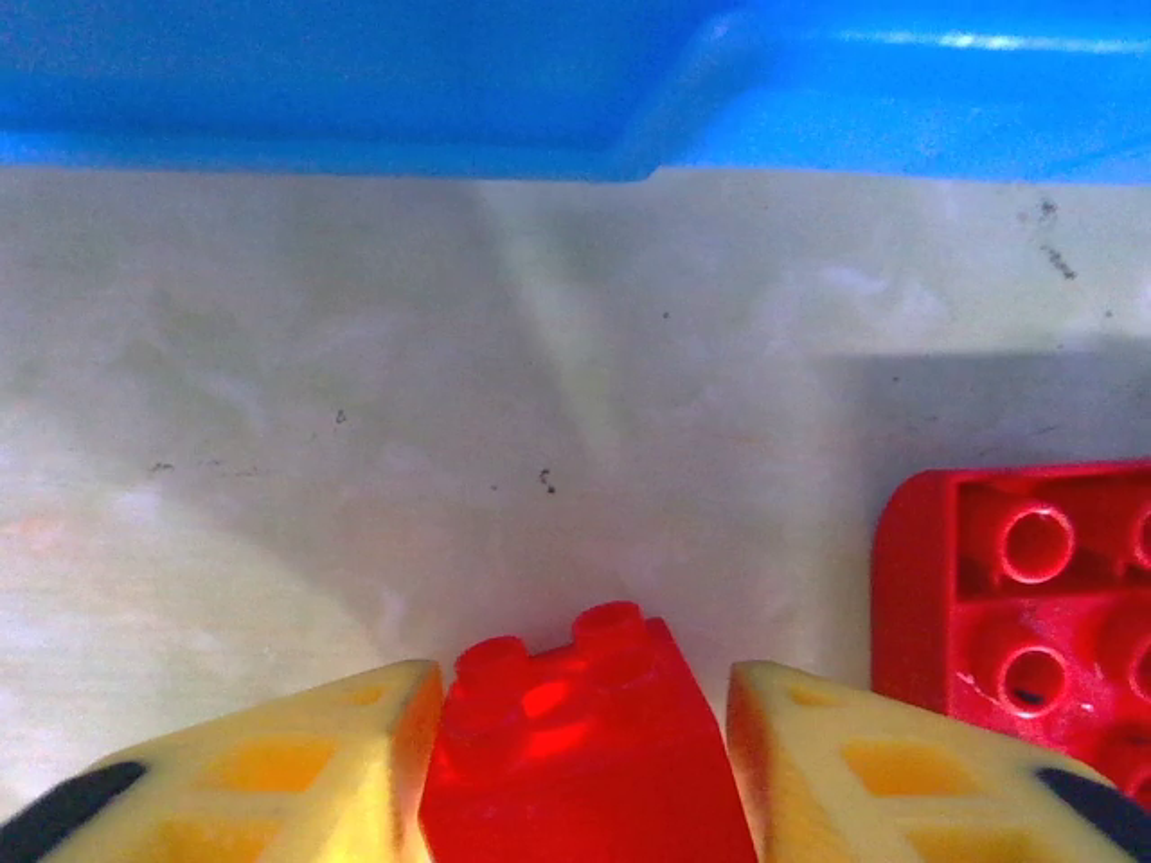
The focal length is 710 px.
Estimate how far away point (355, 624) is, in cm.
9.8
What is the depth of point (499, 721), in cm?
8.2
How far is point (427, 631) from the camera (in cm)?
9.9
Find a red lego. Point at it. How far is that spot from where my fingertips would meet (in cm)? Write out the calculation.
Where the fingertips would meet: pixel (583, 651), depth: about 9.5 cm
Red lego: pixel (581, 754), depth: about 7.5 cm
Forward = object depth - fingertip depth = 7.5 - 9.5 = -2.0 cm
Right of the fingertips: about 0.0 cm
Down from the fingertips: about 0.4 cm
Straight-line distance = sqrt(forward^2 + right^2 + down^2) = sqrt((-2.0)^2 + 0.0^2 + 0.4^2) = 2.0 cm
